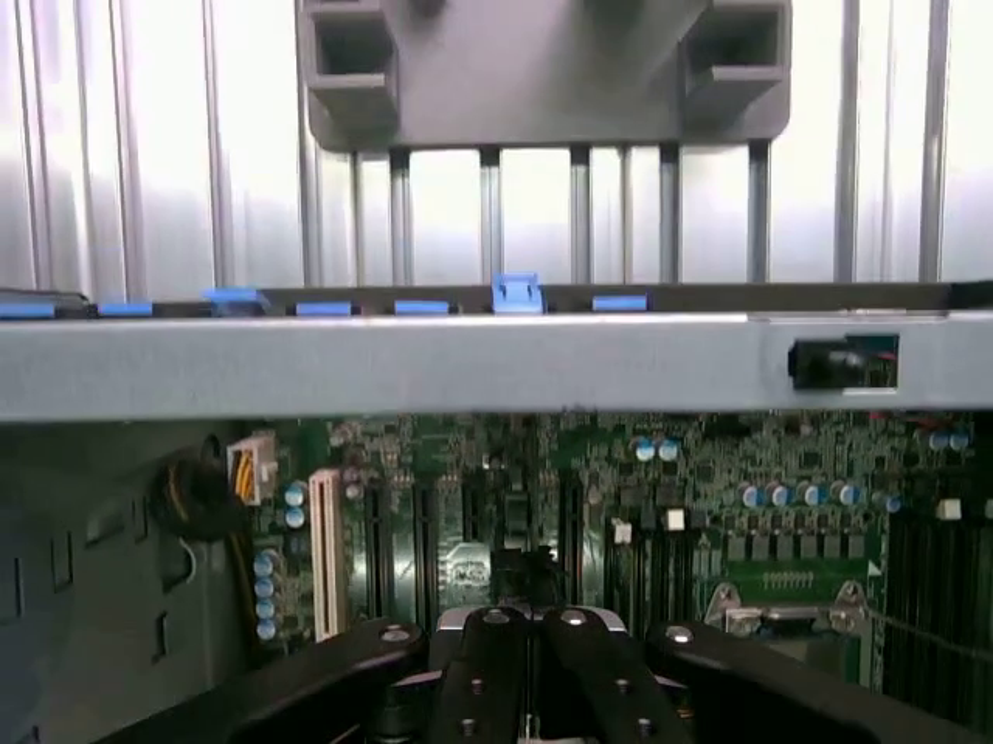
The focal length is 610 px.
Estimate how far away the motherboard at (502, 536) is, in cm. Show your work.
Physical span ≈ 27.4 cm
Edge pixels: (254, 528), (889, 551)
Span in pixels = √((889 − 254)² + (551 − 528)²) = 635 px
Depth = focal length × physical span / span in pixels = 610 × 27.4 / 635 = 26.3 cm
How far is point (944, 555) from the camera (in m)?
0.260
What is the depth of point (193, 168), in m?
0.264
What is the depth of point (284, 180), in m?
0.267
